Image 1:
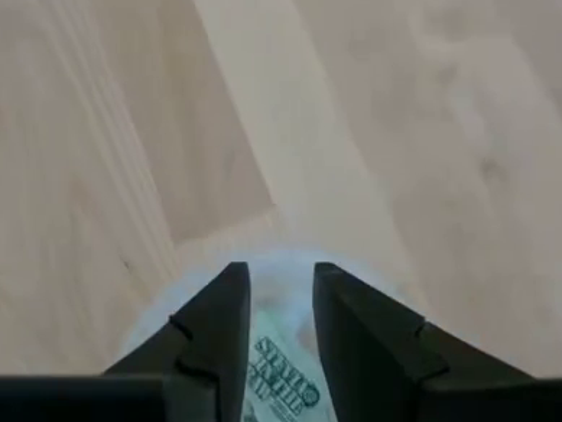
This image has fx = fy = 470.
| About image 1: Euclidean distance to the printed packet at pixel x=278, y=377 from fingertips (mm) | 95 |
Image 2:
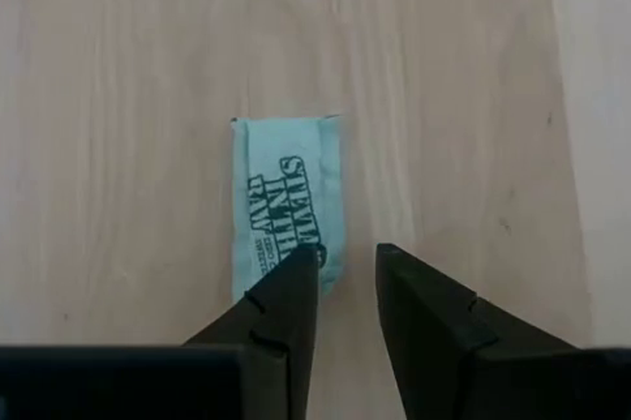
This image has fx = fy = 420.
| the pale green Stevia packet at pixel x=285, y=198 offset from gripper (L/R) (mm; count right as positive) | -16 |
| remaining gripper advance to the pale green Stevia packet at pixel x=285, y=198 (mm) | 18 |
